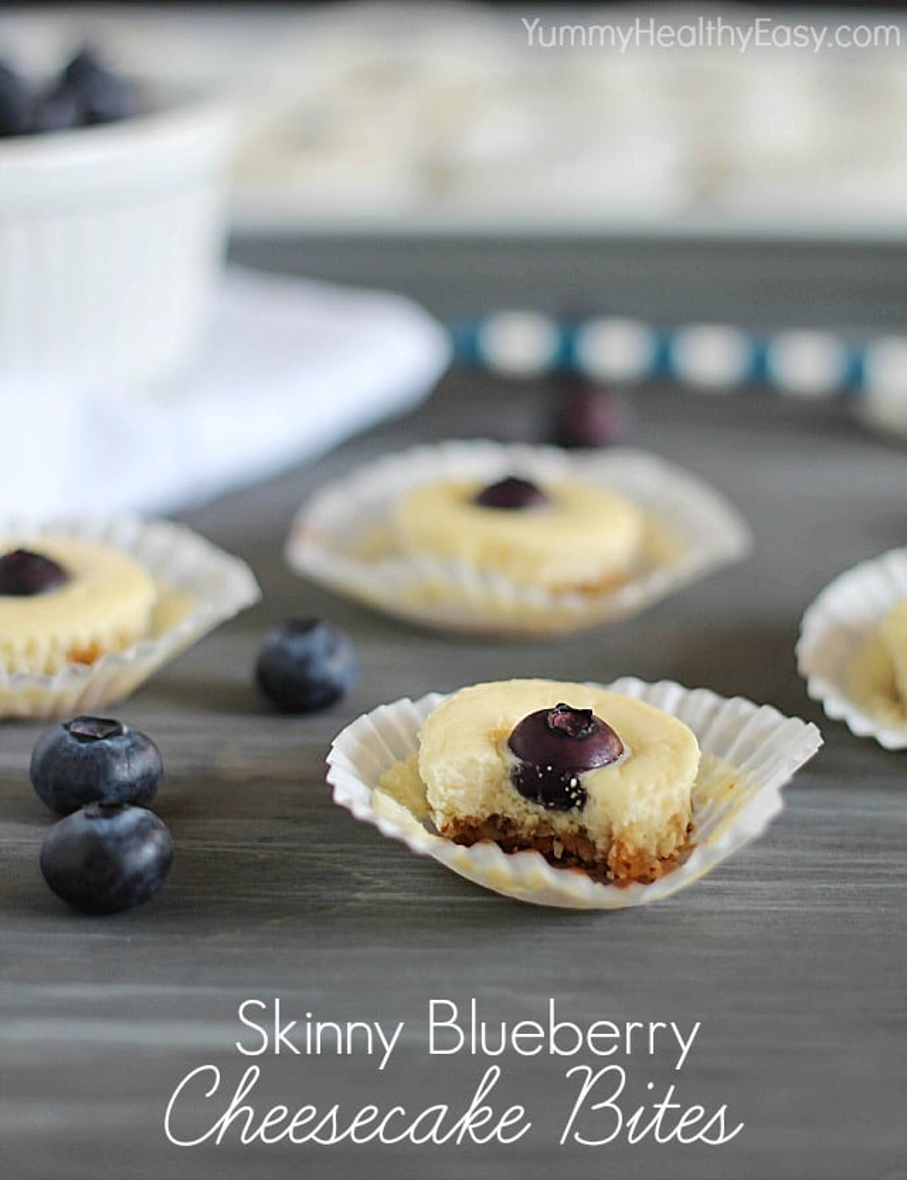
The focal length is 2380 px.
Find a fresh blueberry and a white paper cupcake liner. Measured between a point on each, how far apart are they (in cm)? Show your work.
Fresh blueberry: at (106, 857), depth ~ 29.0 cm
White paper cupcake liner: at (527, 877), depth ~ 28.8 cm
Gap across the image ~ 5.1 cm
Depth gap = 29.0 - 28.8 = 0.2 cm
Distance = sqrt(gap across the image**2 + depth gap**2) = sqrt(5.1**2 + 0.2**2) = 5.1 cm
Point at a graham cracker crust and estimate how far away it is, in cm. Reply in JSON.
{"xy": [571, 848], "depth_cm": 30.2}
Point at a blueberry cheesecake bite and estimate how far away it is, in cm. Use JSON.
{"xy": [563, 776], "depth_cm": 29.5}
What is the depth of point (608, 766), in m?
0.297
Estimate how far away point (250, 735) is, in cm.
34.2
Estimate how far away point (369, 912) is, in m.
0.298
